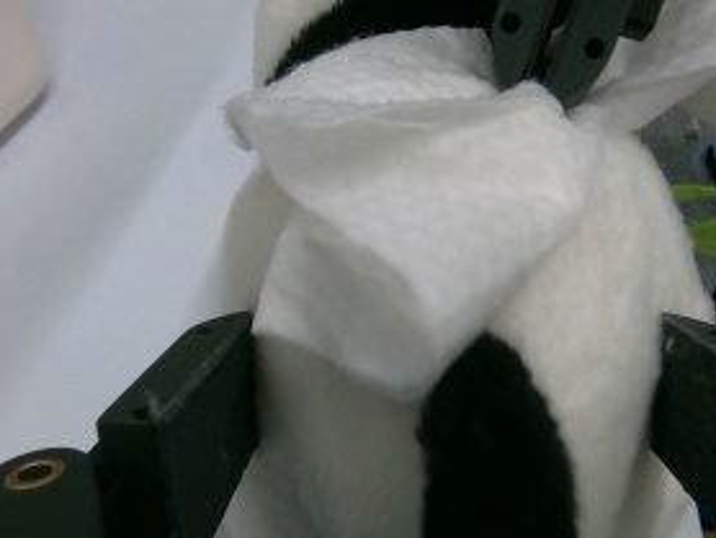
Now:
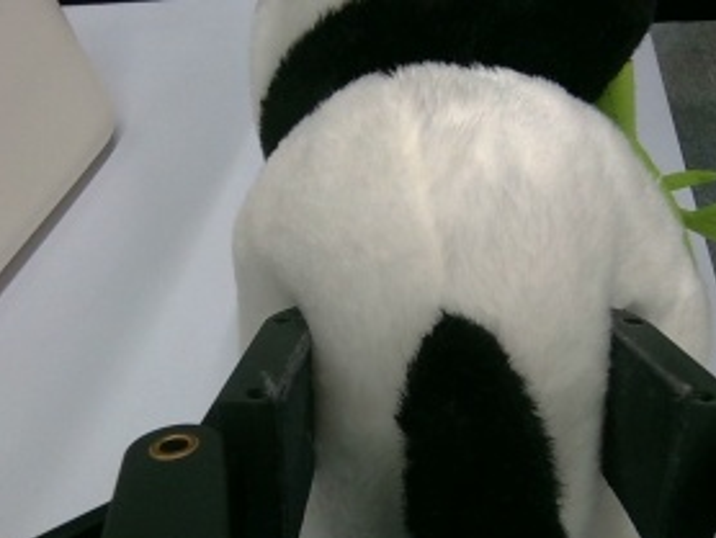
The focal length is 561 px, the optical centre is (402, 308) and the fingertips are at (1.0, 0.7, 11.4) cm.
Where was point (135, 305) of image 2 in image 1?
[52, 285]
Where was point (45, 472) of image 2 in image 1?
out of view
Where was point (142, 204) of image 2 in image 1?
[71, 172]
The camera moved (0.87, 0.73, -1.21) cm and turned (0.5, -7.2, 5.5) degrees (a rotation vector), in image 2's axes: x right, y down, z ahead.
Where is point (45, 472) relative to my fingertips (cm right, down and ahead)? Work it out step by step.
In image 1: out of view, so can't triangulate
Depth ≈ 21.1 cm
Right of the camera ≈ -13.6 cm
Down from the camera ≈ 6.2 cm
Offset = (right, down, depth) − fingertips = (-13.6, 6.2, 21.1) − (1.0, 0.7, 11.4) = (-14.6, 5.5, 9.7) cm
Would the fingertips close on that exact spot? no
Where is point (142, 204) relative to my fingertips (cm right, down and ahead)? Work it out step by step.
In image 1: (71, 172)
Lens distortion: small, but the point shifts too little to triangulate reliably
Depth ≈ 29.8 cm
Right of the camera = (x − centre x) × depth / focal length = (142 − 402) × 29.8 / 561 = -13.8 cm
Down from the camera = (y − centre y) × depth / focal length = (204 − 308) × 29.8 / 561 = -5.5 cm
Offset = (right, down, depth) − fingertips = (-13.8, -5.5, 29.8) − (1.0, 0.7, 11.4) = (-14.8, -6.2, 18.4) cm
Would the fingertips close on that exact spot? no
